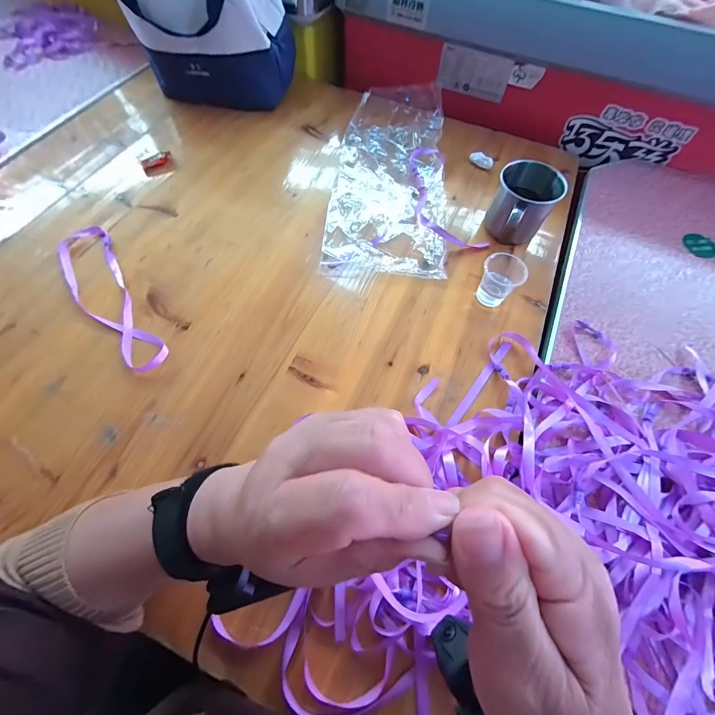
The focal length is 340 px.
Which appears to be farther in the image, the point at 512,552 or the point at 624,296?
the point at 624,296

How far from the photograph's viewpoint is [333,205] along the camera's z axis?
50.2 centimetres

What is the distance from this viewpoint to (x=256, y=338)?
41.2 centimetres

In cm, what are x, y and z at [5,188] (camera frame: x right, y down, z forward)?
(-53.1, -25.6, 51.6)

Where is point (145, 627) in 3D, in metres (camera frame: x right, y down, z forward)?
(-0.175, 0.223, 0.283)

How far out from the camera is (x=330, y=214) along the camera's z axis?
0.495 metres

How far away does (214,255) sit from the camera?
1.535 ft

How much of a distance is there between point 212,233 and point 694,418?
2.095 ft

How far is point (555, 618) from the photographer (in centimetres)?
11.1

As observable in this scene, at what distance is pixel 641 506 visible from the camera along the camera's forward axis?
0.320m

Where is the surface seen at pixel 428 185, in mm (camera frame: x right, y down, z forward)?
(113, -274, 543)

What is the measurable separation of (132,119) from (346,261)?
492 mm

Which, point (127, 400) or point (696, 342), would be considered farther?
point (696, 342)

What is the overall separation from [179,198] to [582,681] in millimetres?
630

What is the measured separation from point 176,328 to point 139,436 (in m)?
0.132

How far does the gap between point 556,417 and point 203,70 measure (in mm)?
750

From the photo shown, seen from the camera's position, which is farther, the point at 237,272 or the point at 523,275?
the point at 237,272

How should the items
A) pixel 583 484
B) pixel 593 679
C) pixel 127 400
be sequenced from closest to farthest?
pixel 593 679 < pixel 583 484 < pixel 127 400

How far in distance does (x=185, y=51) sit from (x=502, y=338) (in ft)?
2.202

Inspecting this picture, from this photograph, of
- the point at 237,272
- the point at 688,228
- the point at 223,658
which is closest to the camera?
the point at 223,658

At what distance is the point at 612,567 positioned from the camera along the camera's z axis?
303 millimetres

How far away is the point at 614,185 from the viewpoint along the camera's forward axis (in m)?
0.563

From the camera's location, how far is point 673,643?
0.289m
